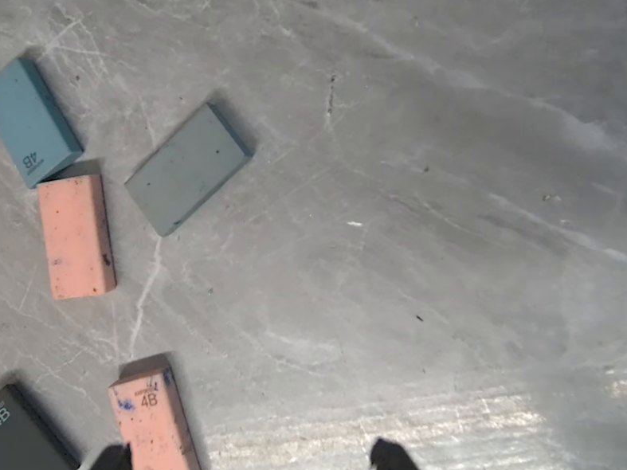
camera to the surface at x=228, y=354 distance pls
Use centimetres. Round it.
21
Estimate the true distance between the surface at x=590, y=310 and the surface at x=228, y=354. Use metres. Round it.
0.13
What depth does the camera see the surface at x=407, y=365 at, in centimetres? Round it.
20
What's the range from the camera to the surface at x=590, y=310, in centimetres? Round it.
19
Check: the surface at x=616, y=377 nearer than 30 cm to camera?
Yes
